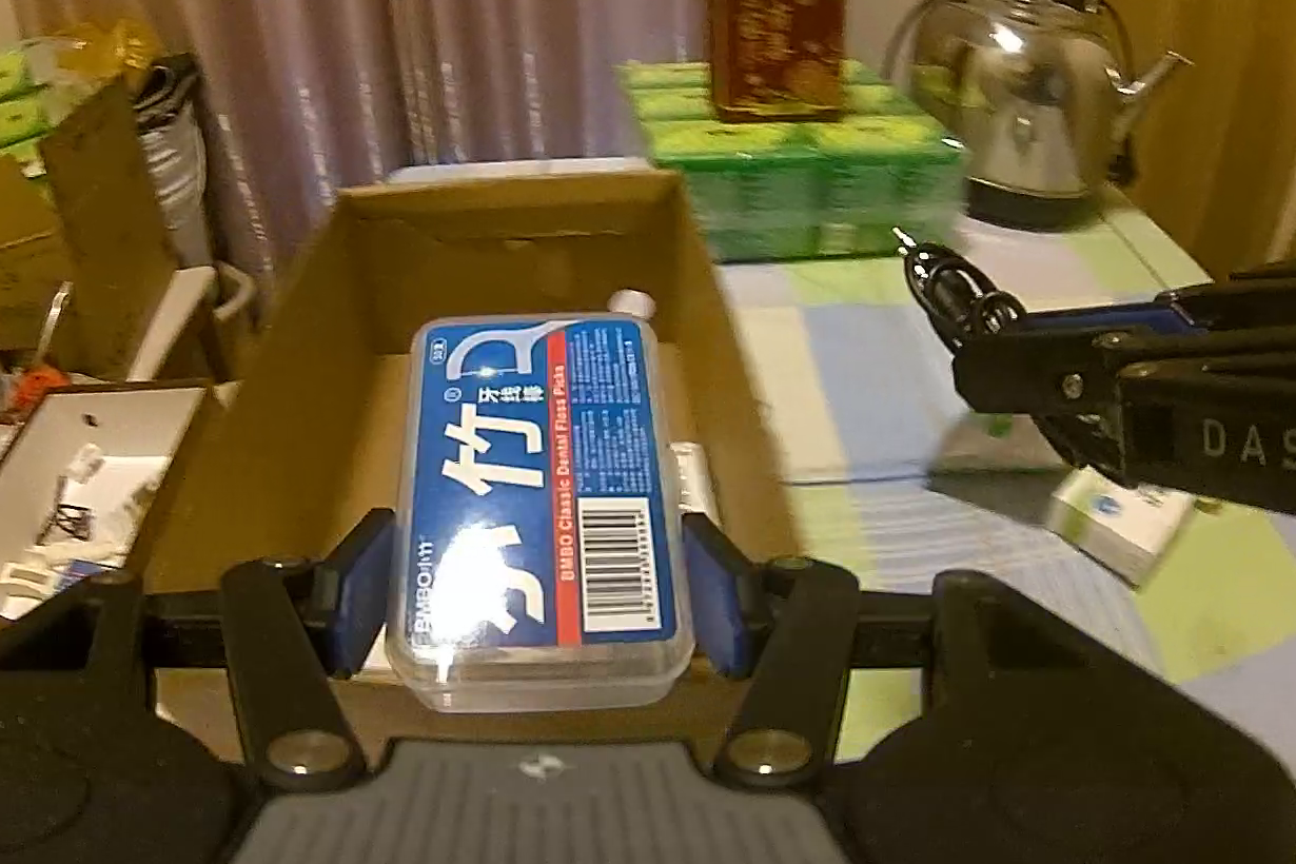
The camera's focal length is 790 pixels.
true width of the floss pick box seen at [547, 489] ... 5.3 centimeters
the floss pick box seen at [547, 489] → the white packet seen at [1116, 521] length ... 37.4 centimeters
closer one (the floss pick box seen at [547, 489], the white packet seen at [1116, 521]) ... the floss pick box
